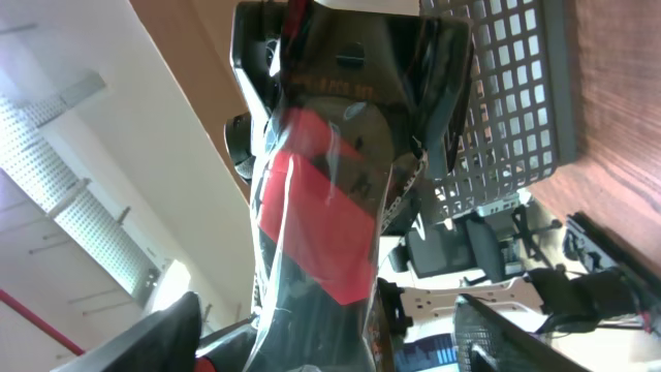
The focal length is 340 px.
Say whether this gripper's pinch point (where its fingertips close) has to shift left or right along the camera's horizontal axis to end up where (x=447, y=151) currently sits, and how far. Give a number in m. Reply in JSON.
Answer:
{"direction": "right", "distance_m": 0.043}

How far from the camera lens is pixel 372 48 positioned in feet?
0.352

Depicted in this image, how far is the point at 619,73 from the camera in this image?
417 millimetres

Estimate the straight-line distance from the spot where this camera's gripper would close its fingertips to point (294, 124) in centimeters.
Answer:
5.4

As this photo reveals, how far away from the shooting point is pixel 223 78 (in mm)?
893

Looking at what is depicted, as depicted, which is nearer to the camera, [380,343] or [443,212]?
[380,343]

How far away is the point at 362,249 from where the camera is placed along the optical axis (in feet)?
0.304

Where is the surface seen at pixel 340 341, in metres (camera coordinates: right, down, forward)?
(0.003, 0.041, 0.088)

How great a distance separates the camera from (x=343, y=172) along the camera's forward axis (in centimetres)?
9.6

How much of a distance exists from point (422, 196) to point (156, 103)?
7.781ft

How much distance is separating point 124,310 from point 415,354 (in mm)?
2016

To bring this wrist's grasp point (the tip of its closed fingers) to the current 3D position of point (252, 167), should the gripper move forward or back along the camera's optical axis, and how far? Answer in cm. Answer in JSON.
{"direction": "forward", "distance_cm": 14.9}

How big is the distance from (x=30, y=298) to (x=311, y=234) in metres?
2.949

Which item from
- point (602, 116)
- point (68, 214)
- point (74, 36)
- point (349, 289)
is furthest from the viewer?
point (74, 36)

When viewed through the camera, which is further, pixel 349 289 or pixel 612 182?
pixel 612 182

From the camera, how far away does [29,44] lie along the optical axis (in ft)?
7.101

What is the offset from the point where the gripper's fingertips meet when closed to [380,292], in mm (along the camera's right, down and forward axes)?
(74, 114, 369)

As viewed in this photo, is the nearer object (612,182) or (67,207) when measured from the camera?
(612,182)

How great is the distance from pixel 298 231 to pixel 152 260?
8.723ft

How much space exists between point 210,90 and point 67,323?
2.435 m

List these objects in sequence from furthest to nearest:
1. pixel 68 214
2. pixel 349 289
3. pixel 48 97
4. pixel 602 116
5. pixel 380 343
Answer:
pixel 48 97
pixel 68 214
pixel 602 116
pixel 380 343
pixel 349 289

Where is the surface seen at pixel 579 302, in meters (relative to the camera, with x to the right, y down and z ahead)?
(0.350, 0.162, 0.459)

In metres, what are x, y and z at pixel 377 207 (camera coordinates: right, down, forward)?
(0.014, 0.006, 0.096)

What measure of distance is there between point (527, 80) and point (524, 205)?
2374 millimetres

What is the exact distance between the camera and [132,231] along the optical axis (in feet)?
7.465

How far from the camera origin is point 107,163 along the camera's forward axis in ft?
8.147

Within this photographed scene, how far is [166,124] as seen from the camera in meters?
2.447
